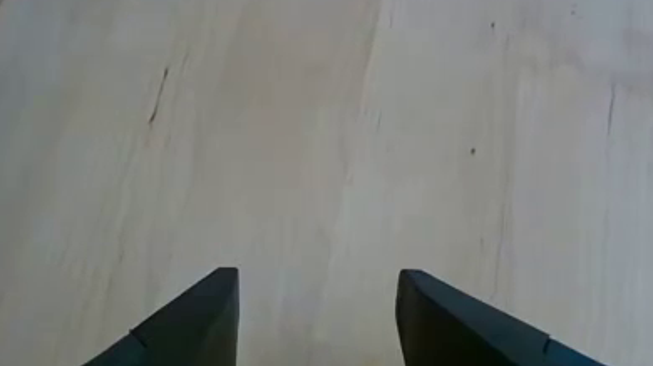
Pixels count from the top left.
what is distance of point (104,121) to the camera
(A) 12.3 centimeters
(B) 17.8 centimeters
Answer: B
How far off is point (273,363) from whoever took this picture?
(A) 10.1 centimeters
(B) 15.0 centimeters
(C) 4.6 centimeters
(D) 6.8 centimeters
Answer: B
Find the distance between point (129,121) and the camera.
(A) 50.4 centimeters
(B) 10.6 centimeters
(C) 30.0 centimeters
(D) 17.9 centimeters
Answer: D
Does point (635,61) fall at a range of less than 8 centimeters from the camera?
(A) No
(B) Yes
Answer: A
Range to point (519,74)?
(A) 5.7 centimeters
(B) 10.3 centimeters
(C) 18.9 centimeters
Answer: C
